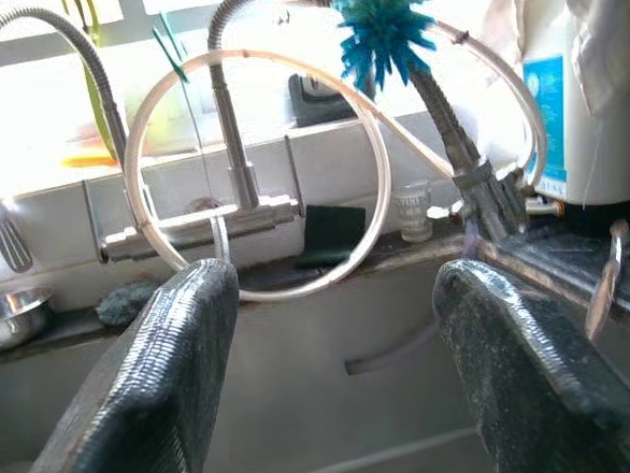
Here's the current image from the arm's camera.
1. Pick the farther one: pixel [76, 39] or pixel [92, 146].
pixel [92, 146]
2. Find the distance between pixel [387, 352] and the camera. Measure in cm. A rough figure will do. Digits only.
44
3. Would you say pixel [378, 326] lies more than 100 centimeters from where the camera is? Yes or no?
no
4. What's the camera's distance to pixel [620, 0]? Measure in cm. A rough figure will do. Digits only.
29
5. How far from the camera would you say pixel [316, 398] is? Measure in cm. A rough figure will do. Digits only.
44
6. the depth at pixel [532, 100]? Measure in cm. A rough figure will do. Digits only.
31
